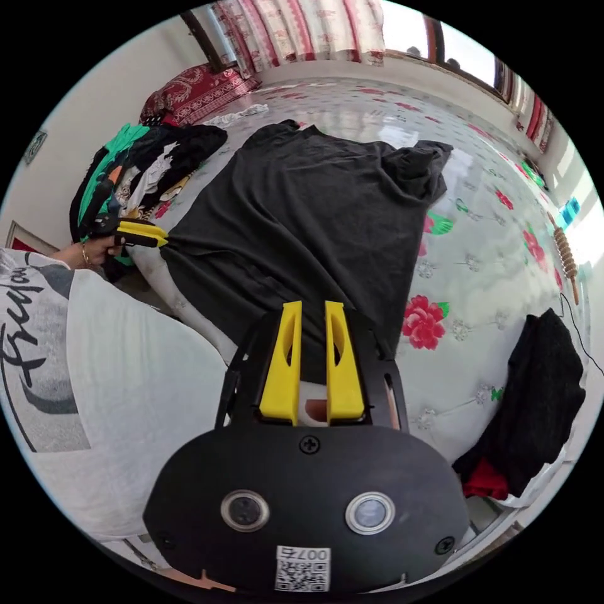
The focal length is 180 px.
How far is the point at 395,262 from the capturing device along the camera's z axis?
10.30 inches

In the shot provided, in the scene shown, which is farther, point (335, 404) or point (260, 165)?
point (260, 165)

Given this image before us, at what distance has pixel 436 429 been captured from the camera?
18.3 centimetres

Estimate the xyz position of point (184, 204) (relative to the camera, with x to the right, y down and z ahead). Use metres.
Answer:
(-0.356, -0.318, 0.410)

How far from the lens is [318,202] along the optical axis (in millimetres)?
312

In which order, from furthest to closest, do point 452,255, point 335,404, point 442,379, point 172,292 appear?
1. point 172,292
2. point 452,255
3. point 442,379
4. point 335,404

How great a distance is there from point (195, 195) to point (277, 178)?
0.882 feet

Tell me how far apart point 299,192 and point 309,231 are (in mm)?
112

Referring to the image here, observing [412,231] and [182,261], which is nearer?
[412,231]

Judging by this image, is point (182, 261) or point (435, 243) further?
point (182, 261)

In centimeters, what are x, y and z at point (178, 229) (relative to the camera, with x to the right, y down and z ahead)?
(-31.9, -20.6, 36.8)

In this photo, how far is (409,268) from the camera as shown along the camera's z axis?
255 millimetres

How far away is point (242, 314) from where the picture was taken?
0.281 metres

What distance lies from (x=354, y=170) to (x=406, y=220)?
0.173 m

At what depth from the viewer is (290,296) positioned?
0.277 meters

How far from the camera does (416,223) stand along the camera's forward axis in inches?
10.65

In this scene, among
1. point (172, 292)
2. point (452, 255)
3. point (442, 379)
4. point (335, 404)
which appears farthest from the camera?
point (172, 292)

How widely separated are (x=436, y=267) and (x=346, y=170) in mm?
287

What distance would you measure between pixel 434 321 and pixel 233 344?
32.5cm

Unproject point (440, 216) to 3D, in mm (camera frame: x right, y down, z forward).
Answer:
(289, -192, 268)

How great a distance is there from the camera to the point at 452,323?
0.724ft

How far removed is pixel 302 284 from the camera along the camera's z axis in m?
0.278

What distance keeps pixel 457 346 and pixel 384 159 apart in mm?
431
